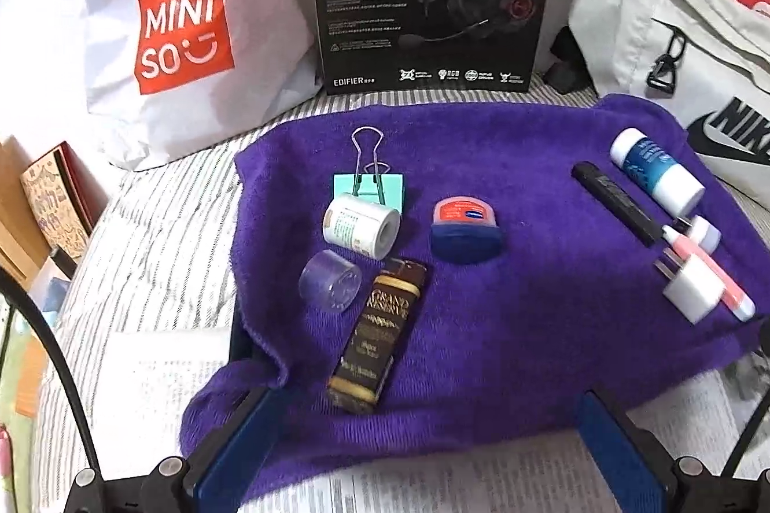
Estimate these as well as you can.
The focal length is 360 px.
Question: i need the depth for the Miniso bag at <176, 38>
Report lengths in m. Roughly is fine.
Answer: Approximately 0.15 metres.

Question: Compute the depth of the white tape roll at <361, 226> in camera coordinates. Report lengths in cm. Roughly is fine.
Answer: Estimated at 17 centimetres.

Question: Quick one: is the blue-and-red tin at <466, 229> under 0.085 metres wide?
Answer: yes

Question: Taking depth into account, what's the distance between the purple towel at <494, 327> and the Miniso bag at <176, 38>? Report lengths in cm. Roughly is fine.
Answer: About 29 centimetres, straight-line.

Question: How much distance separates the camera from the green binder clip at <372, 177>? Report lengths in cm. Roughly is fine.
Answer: I'd estimate 20 centimetres.

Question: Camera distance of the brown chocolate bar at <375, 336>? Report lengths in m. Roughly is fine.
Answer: The brown chocolate bar at <375, 336> sits about 0.16 metres away.

